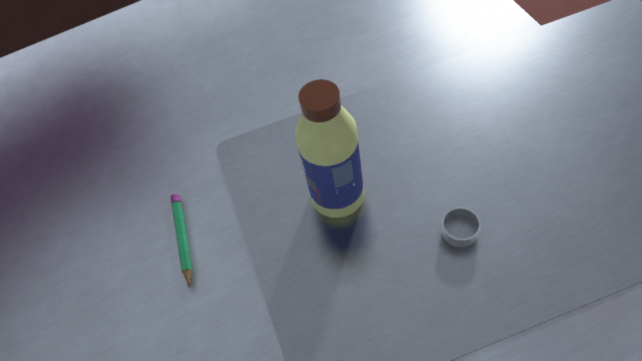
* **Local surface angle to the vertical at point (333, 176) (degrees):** 0
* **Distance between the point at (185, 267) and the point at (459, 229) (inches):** 9.3
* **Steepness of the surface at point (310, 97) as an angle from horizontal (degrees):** 0
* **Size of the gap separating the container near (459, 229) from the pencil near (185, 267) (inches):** 8.5
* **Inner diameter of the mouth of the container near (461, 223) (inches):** 1.1
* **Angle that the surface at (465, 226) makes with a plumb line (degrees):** 90
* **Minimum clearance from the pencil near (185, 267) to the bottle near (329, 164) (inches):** 4.6
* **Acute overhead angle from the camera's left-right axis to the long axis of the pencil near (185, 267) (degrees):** 75
